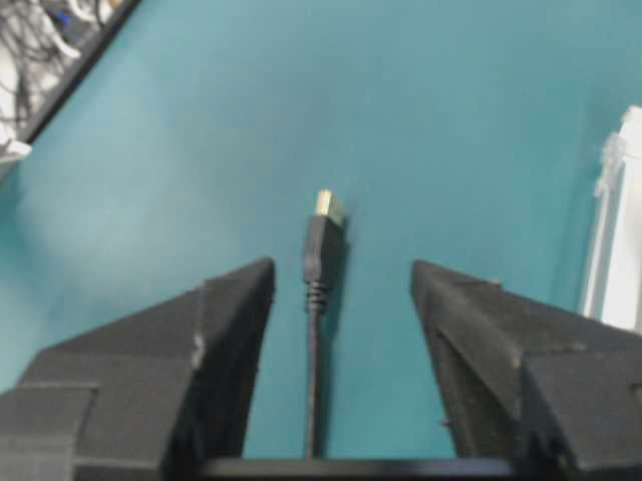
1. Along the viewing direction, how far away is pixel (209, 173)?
27.4 cm.
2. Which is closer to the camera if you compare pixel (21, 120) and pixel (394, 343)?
Pixel (394, 343).
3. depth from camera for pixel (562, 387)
8.1 cm.
